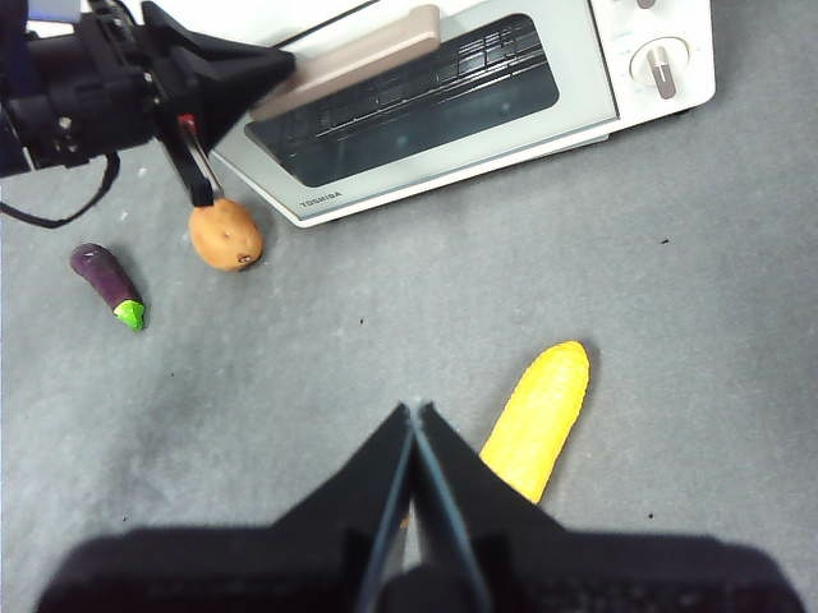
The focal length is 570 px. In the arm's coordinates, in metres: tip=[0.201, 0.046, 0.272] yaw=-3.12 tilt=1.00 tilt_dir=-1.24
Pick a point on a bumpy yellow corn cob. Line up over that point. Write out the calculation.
Bumpy yellow corn cob: at (520, 450)
Spot straight below the gripper: (605, 569)
Offset right in the image ≈ -0.033 m
Offset up in the image ≈ 0.061 m
Image right, in the arm's axes = (cos(yaw), sin(yaw)) = (cos(-3.12), sin(-3.12)) = (-1.000, -0.022)
Image up, in the arm's axes = (-sin(yaw), cos(yaw)) = (0.022, -1.000)
Move = offset right × image right + offset up × image up = -0.033 × (-1.000, -0.022) + 0.061 × (0.022, -1.000) = (0.034, -0.060) m
Goal = tip + move = (0.201, 0.046) + (0.034, -0.060) = (0.235, -0.014) m
Length of the move = √(0.034² + (-0.060)²) = 0.069 m
Lined up already (within 0.02 m)? 0.069 ≥ 0.02, so no
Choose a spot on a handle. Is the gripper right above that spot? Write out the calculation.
Handle: at (410, 37)
Spot straight below the gripper: (605, 569)
Offset right in the image ≈ -0.036 m
Offset up in the image ≈ 0.254 m
Image right, in the arm's axes = (cos(yaw), sin(yaw)) = (cos(-3.12), sin(-3.12)) = (-1.000, -0.022)
Image up, in the arm's axes = (-sin(yaw), cos(yaw)) = (0.022, -1.000)
Move = offset right × image right + offset up × image up = -0.036 × (-1.000, -0.022) + 0.254 × (0.022, -1.000) = (0.042, -0.253) m
Goal = tip + move = (0.201, 0.046) + (0.042, -0.253) = (0.243, -0.207) m
Length of the move = √(0.042² + (-0.253)²) = 0.256 m
Lined up (within 0.02 m)? 0.256 ≥ 0.02, so no
